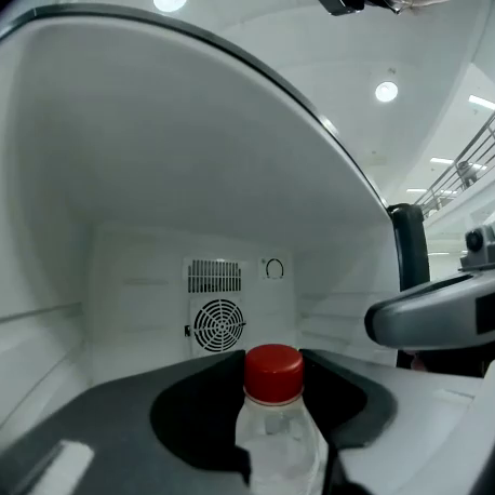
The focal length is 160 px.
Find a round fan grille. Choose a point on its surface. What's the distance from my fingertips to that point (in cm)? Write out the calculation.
Where the fingertips would meet: pixel (282, 347), depth ~ 11.0 cm
Round fan grille: pixel (217, 328), depth ~ 22.5 cm
Forward = object depth - fingertip depth = 22.5 - 11.0 = 11.5 cm
Right of the fingertips ~ -8.7 cm
Down from the fingertips ~ 2.9 cm
Distance = sqrt(forward**2 + right**2 + down**2) = sqrt(11.5**2 + (-8.7)**2 + 2.9**2) = 14.7 cm
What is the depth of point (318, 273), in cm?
30.9
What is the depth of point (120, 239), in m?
0.16
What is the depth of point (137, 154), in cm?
7.2
